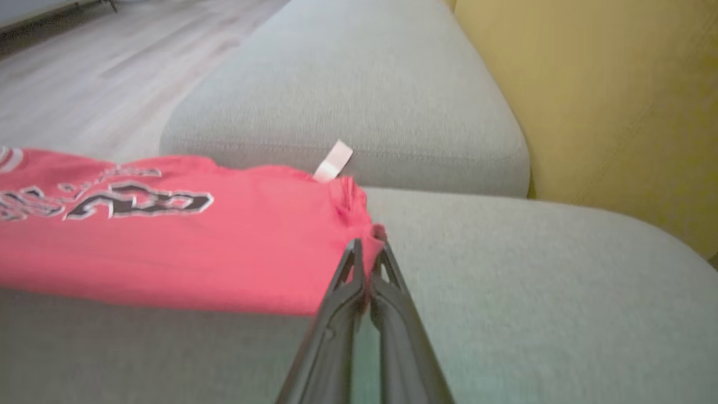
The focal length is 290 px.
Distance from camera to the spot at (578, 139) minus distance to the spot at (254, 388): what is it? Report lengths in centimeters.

Approximately 22.4cm

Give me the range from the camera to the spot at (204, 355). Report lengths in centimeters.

Approximately 14.8cm

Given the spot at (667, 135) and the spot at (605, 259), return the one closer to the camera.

The spot at (605, 259)

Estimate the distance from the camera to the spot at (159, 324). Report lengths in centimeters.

Approximately 15.9cm

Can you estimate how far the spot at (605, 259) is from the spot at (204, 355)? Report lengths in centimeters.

Approximately 29.5cm

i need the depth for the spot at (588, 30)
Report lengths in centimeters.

Approximately 35.6cm

